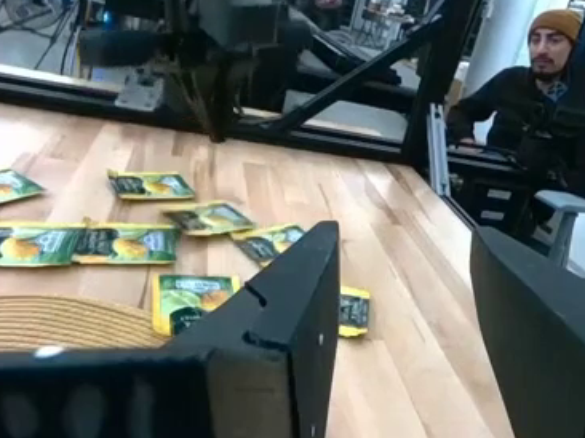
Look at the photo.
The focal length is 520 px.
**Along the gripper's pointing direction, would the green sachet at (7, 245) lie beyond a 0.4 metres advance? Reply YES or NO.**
NO.

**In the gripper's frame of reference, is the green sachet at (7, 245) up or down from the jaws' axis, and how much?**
0.142 metres down.

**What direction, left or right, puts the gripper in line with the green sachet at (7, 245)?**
left

